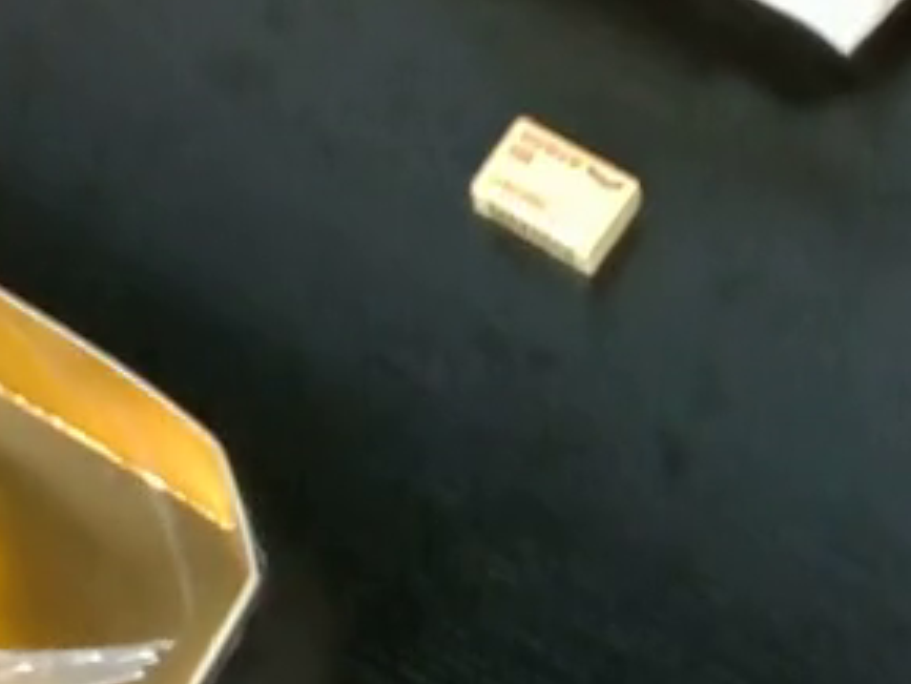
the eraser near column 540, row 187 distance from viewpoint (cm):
41.9
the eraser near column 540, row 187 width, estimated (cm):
2.4
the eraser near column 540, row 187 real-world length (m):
0.034
